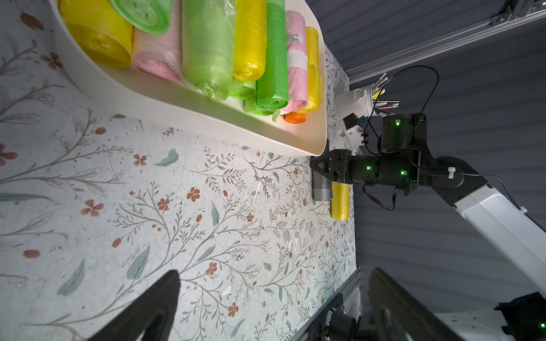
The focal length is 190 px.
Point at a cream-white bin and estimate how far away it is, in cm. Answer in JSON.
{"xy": [143, 97], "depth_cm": 13.2}
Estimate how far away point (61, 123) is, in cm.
15.4
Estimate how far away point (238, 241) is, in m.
0.288
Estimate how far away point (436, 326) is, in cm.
6.1
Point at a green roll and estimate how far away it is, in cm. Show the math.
Location: (209, 17)
Edges: (182, 50), (234, 50)
Size in the image = 234 − 182 = 52 px
Real size ≈ 4.7 cm
Depth = focal length × real size / size in the image = 190 × 4.7 / 52 = 17.2 cm
